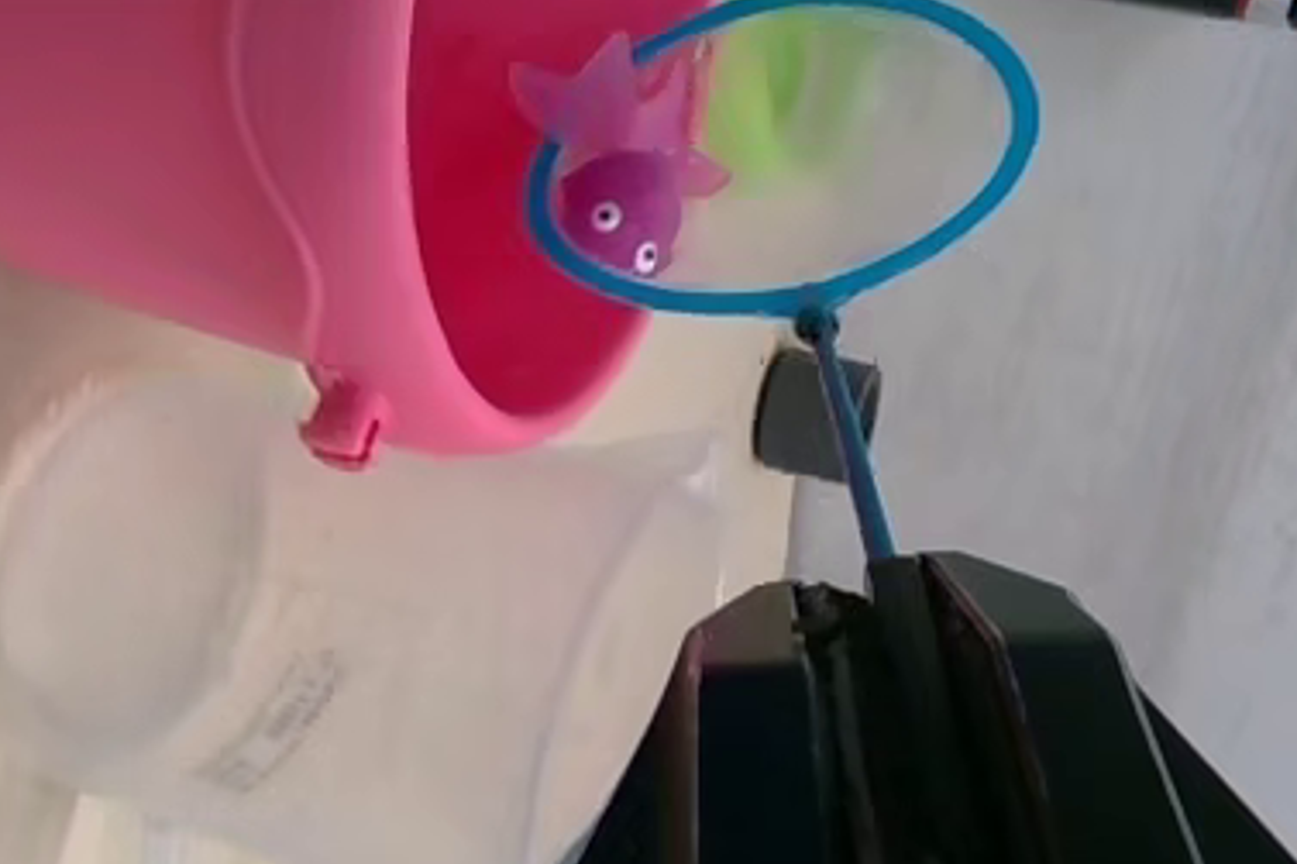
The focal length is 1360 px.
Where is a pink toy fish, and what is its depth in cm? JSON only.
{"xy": [614, 115], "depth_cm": 19.4}
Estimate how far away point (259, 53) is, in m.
0.149
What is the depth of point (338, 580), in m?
0.233
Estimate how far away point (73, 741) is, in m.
0.243
